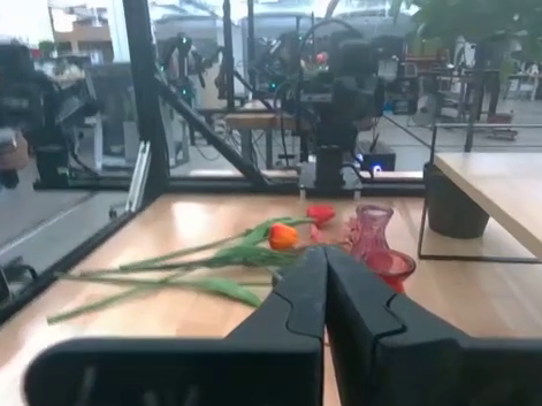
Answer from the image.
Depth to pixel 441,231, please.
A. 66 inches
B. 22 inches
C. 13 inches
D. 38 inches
B

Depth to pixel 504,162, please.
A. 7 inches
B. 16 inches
B

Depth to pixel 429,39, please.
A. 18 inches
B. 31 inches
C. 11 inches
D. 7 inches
A

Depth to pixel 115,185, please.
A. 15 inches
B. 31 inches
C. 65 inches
B

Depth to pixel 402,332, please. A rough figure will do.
2 inches.

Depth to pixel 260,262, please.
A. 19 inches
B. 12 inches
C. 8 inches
A

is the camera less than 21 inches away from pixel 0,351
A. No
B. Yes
B

